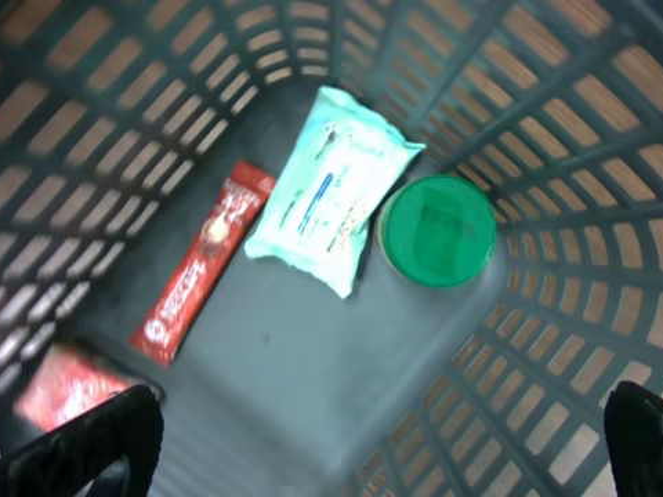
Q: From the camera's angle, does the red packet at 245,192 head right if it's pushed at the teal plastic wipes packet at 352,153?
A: yes
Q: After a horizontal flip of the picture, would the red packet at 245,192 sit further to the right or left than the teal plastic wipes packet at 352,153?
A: right
